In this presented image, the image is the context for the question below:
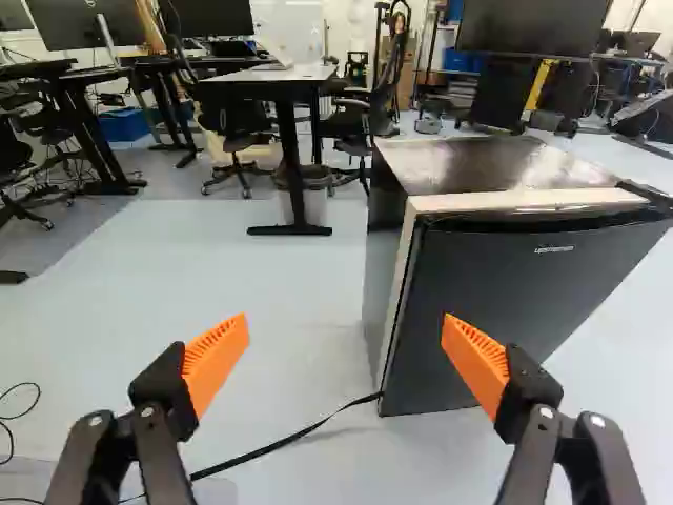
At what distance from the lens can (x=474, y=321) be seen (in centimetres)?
52.9

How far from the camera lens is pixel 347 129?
5.825ft

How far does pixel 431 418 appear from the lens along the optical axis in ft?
2.84

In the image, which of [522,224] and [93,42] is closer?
[522,224]

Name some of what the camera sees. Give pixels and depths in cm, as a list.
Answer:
- floor [263, 305]: 123.5 cm

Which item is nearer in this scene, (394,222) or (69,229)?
(394,222)

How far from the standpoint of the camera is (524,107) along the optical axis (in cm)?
333.4

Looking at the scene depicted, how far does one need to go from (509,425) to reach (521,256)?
38.5cm

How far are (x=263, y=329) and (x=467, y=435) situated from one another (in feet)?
2.88

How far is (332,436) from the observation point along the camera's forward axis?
0.83 m

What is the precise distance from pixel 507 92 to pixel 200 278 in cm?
432.9

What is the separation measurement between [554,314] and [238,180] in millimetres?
2528

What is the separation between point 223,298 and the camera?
1.27m

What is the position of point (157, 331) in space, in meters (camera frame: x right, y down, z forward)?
(-0.861, 0.311, 1.127)

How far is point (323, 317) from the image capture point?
3.872 ft

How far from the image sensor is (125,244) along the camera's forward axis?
1.62 metres

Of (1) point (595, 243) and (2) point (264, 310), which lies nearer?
(1) point (595, 243)

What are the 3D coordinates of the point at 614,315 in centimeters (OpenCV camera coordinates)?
(132.1, 25.5, 120.4)
